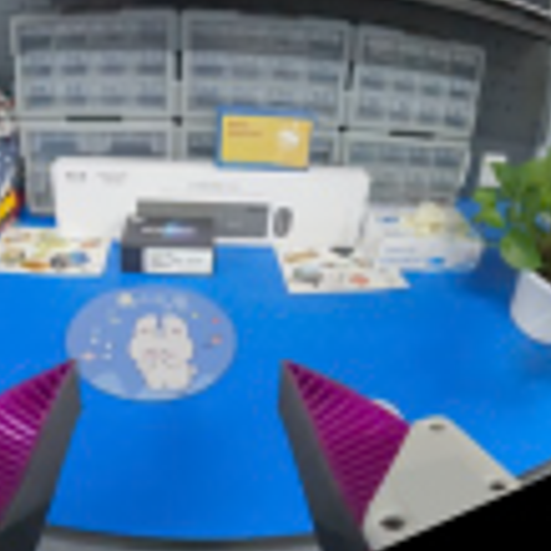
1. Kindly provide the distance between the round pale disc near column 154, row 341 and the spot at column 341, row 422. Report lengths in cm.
45 cm
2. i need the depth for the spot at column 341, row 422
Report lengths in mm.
125 mm
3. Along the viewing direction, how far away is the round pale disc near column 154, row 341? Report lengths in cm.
54 cm
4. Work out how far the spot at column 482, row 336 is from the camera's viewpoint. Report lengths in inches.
24 in
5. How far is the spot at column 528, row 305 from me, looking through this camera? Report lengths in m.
0.61 m
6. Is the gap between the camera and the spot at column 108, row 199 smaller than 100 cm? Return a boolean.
true
